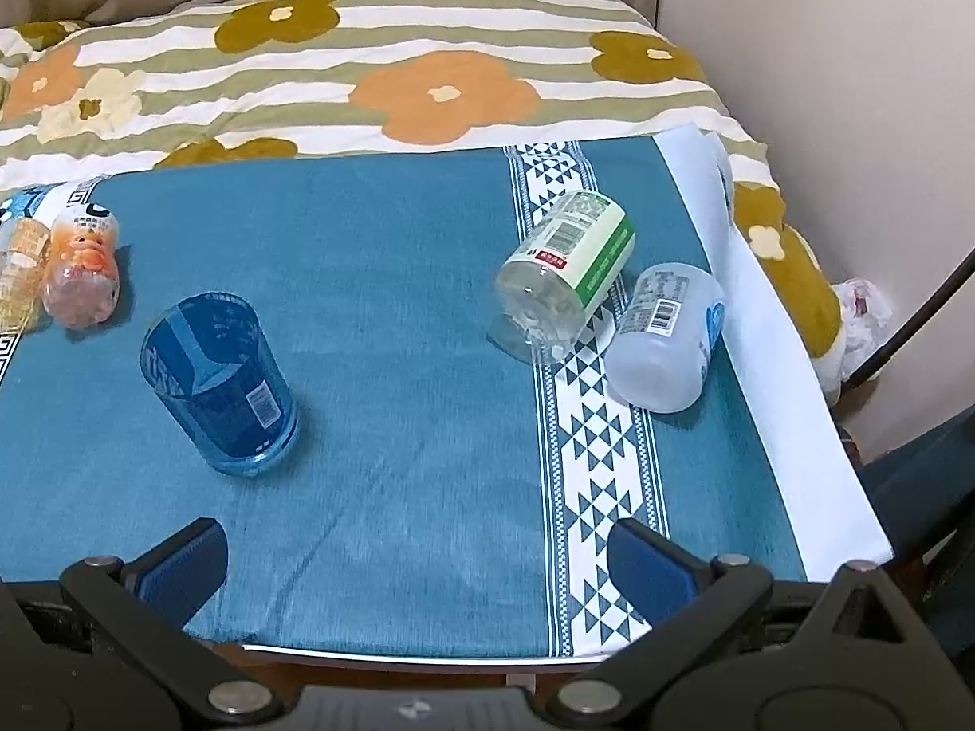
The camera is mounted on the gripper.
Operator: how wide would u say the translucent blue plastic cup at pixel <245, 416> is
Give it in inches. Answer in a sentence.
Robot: It's about 2.3 inches across.
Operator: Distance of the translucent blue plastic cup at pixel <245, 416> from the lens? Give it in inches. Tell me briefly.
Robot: About 11.5 inches from the camera.
